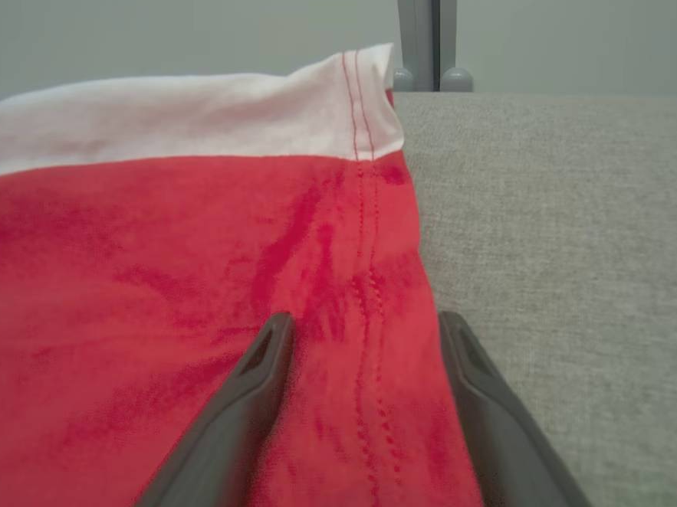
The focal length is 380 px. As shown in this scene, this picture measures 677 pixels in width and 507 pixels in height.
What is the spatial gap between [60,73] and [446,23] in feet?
2.324

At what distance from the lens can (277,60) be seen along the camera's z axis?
0.570m

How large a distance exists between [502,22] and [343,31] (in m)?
0.193

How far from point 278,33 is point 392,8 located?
162 millimetres

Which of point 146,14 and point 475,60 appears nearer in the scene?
point 475,60

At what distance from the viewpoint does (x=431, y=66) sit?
1.642ft

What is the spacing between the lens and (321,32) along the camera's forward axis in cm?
51.8

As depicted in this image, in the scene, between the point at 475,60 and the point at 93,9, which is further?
the point at 93,9

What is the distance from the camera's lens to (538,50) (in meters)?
0.438

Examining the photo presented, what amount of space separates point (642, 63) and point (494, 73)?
156 millimetres

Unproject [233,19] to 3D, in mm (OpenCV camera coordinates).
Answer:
(-143, -318, 547)

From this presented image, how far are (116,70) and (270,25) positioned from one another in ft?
1.063

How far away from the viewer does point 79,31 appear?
2.150ft

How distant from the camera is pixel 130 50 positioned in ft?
2.131

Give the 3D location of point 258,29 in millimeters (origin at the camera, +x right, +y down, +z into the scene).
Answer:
(-108, -304, 545)

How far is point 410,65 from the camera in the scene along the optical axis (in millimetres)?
499

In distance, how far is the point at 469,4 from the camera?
43.4cm

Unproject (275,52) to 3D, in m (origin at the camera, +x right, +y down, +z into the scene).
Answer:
(-0.088, -0.282, 0.562)

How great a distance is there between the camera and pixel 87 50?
26.83 inches

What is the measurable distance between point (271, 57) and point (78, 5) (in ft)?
1.057
